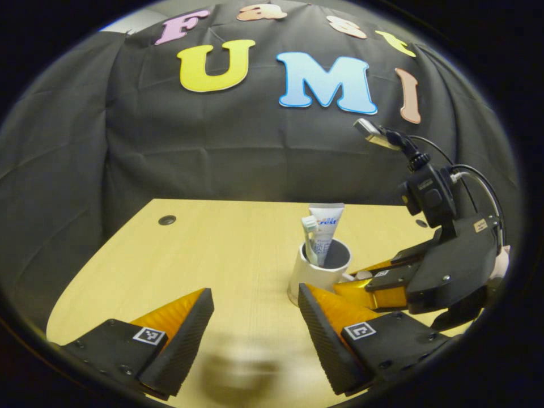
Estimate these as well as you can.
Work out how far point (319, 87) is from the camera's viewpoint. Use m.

0.497 metres

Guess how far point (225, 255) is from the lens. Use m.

0.345 metres

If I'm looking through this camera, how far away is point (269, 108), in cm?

54.2 centimetres

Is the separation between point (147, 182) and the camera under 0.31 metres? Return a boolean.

false

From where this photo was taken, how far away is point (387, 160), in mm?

615 millimetres

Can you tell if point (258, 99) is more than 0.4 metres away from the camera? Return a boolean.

true

